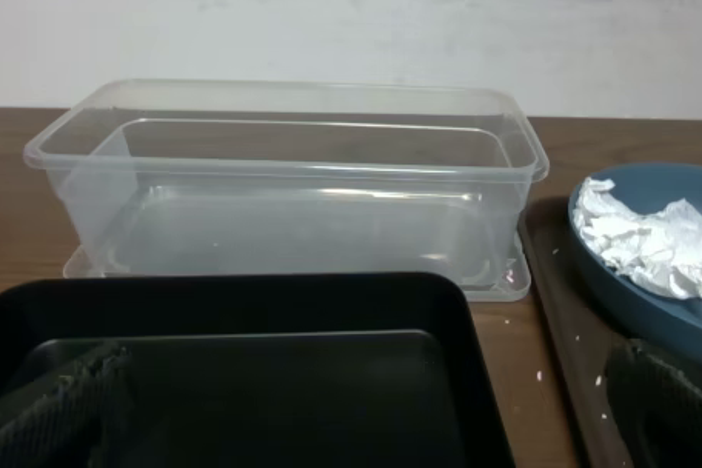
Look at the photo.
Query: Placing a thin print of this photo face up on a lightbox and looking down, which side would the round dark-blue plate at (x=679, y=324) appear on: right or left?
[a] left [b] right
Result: b
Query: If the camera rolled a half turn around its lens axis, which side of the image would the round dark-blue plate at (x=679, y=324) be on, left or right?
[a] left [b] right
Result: a
